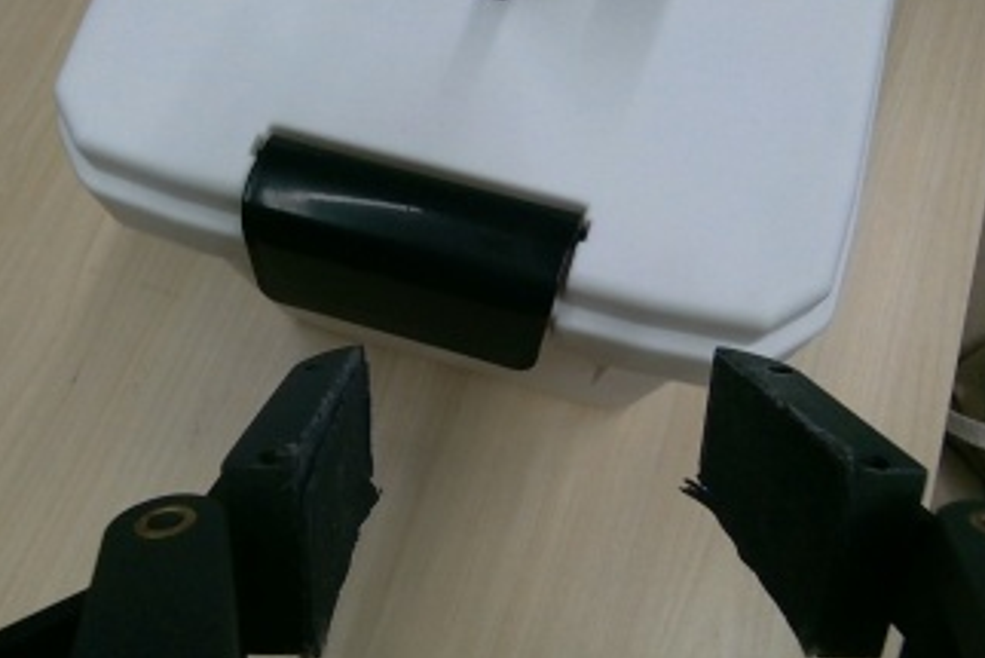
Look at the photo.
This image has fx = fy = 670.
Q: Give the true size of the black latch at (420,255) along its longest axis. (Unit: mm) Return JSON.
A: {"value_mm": 66}
